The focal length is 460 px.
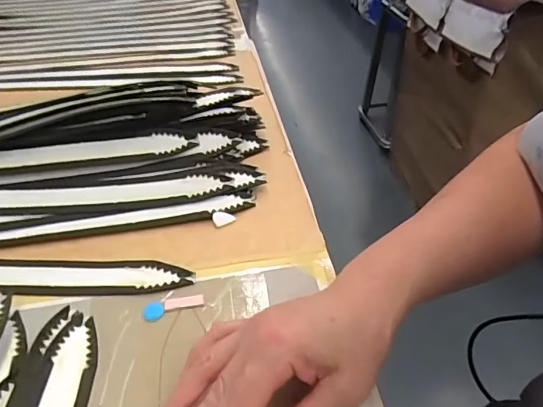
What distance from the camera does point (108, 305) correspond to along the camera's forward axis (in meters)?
0.363

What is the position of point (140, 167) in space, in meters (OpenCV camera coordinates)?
(-0.133, -0.037, 0.473)

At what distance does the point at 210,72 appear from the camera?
0.710m

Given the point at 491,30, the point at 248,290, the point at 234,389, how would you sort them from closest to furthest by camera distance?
1. the point at 234,389
2. the point at 248,290
3. the point at 491,30

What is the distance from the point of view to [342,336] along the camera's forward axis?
10.32 inches

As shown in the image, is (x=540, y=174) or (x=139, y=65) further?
(x=139, y=65)

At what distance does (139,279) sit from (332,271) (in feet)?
0.520

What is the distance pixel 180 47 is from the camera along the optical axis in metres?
0.808

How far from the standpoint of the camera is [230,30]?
85.9cm

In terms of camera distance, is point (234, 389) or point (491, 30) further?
point (491, 30)

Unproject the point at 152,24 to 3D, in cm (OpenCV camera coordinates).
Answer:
(-25.0, -37.8, 97.6)

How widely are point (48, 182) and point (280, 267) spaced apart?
0.246 m

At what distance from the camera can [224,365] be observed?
0.278 metres

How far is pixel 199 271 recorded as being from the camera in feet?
1.263

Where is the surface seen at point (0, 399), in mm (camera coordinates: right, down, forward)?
(-171, 123, 296)

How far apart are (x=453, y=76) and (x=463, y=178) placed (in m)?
0.913

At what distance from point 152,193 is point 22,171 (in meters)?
0.130

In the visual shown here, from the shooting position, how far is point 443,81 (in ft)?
4.091

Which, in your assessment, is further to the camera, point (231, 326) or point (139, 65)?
point (139, 65)

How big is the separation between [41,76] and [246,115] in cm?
39.9

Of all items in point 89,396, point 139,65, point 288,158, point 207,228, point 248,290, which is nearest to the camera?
point 89,396

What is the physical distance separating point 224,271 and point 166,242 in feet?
0.211

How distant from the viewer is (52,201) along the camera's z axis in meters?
0.442
